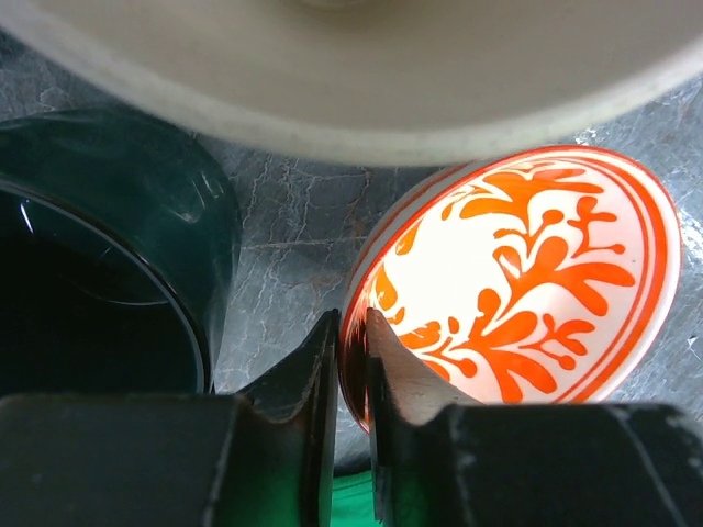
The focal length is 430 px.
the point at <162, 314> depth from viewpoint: 17 centimetres
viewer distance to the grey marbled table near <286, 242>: 18 centimetres
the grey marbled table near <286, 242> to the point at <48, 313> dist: 9 centimetres
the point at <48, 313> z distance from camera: 16 centimetres
